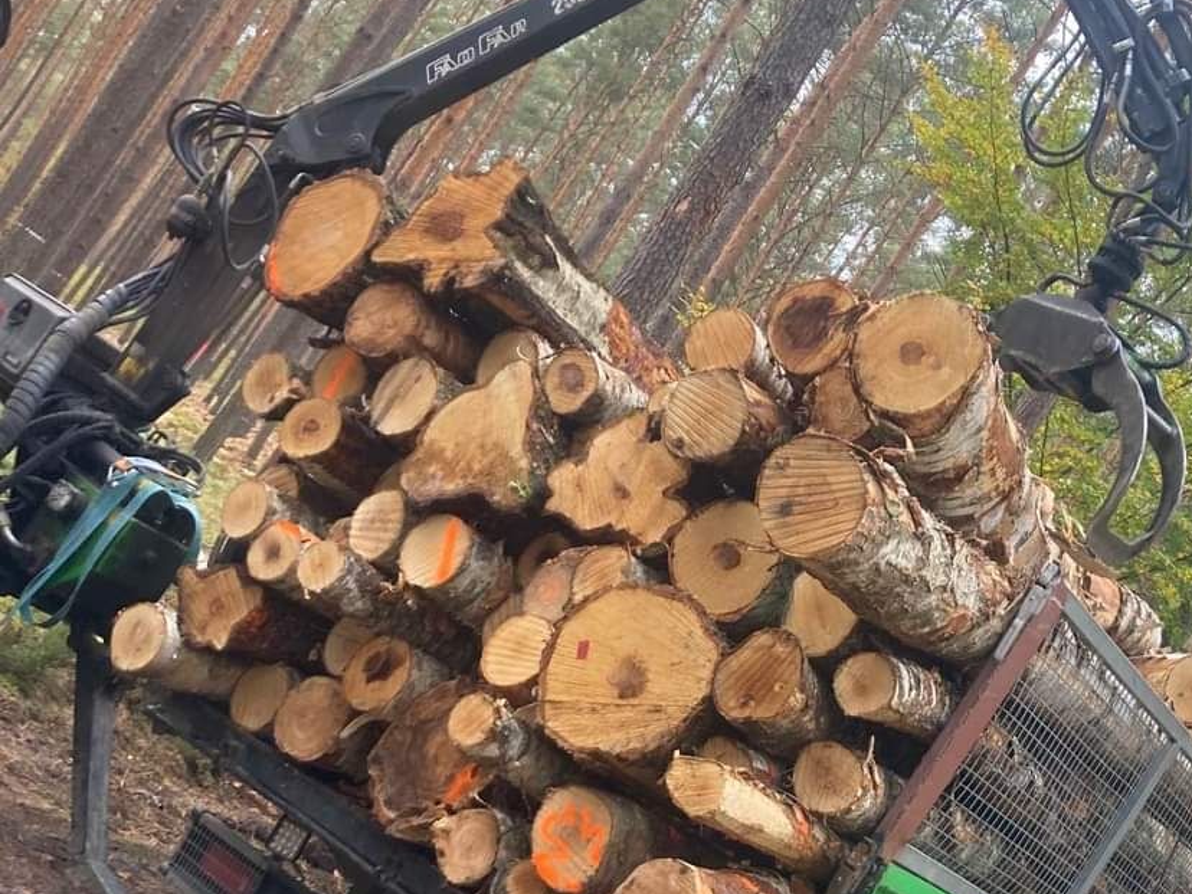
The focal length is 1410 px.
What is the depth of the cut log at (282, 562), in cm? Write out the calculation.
Endpoints: (291, 520), (269, 588)
Actual size ≈ 22.4 cm
Size in the image = √((291 − 269)² + (588 − 520)²) = 71 px
Distance = focal length × actual size / size in the image = 1410 × 22.4 / 71 = 444.8 cm
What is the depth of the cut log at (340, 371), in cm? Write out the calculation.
Endpoints: (310, 376), (371, 376)
Actual size ≈ 20.7 cm
Size in the image = 371 − 310 = 61 px
Distance = focal length × actual size / size in the image = 1410 × 20.7 / 61 = 478.5 cm
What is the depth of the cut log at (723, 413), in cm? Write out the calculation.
Endpoints: (657, 419), (788, 419)
Actual size ≈ 35.7 cm
Size in the image = 788 − 657 = 131 px
Distance = focal length × actual size / size in the image = 1410 × 35.7 / 131 = 384.3 cm
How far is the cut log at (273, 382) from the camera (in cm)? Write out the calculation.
Endpoints: (274, 351), (274, 421)
Actual size ≈ 24.2 cm
Size in the image = 421 − 351 = 70 px
Distance = focal length × actual size / size in the image = 1410 × 24.2 / 70 = 487.5 cm
